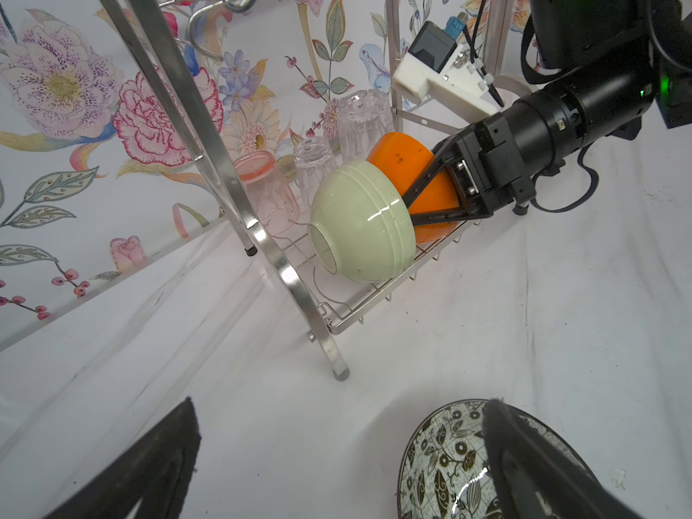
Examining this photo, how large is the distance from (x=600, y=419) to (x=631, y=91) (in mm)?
235

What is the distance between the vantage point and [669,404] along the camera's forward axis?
23.9cm

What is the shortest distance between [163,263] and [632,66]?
0.566 meters

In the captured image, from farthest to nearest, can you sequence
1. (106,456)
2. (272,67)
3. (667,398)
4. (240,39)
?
(272,67) → (240,39) → (106,456) → (667,398)

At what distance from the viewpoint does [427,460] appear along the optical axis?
218 millimetres

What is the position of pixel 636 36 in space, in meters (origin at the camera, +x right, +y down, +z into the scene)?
(0.195, -0.140, 0.195)

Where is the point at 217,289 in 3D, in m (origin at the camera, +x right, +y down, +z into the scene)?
(-0.179, 0.038, 0.403)

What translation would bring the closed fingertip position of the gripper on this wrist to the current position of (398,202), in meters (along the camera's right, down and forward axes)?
(0.045, -0.092, 0.143)

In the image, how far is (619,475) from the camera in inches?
8.56

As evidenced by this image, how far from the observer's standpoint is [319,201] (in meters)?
0.263

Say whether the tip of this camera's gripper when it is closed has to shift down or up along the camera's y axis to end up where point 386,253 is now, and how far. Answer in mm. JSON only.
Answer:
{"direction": "up", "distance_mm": 54}

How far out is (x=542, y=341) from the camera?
28.5 cm

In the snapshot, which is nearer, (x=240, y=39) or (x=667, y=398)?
(x=667, y=398)

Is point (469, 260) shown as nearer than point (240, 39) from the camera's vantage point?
Yes

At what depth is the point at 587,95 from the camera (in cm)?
21.4

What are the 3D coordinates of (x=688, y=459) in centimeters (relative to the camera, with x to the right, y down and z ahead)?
(24.6, 13.4, 21.8)

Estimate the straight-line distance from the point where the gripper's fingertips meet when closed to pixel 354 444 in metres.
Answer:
0.191

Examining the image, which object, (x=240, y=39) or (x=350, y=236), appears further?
(x=240, y=39)

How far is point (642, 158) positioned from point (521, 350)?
1.189ft

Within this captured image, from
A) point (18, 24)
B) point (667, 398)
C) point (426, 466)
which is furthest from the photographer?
point (18, 24)

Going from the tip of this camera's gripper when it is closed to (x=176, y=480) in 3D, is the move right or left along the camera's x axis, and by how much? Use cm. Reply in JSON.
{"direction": "left", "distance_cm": 4.6}

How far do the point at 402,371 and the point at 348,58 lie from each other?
0.546 meters

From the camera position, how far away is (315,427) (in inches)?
10.69

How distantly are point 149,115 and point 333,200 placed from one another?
0.353m

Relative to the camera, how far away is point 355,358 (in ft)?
1.004

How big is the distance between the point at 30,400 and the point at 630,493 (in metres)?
0.582

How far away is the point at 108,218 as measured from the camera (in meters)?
0.440
